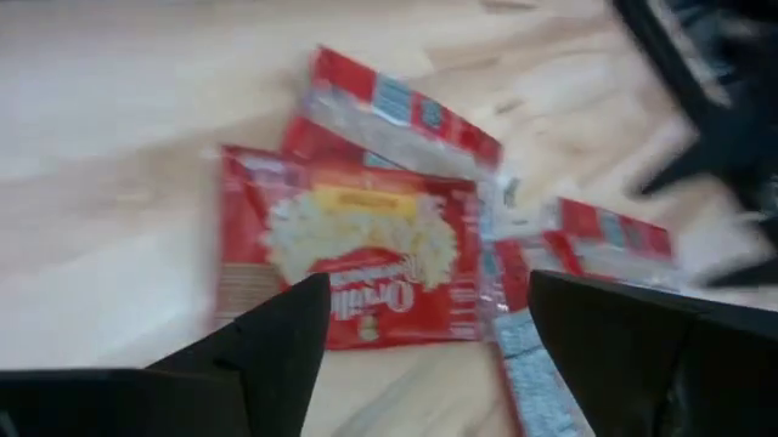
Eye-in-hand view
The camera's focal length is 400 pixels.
> How far must the end effector move forward until its tips are level with the bag @ [354, 248]?
11.6 centimeters
> Based on this wrist cam shot, is the bag @ [354, 248] left of where the TCP is now?
Yes
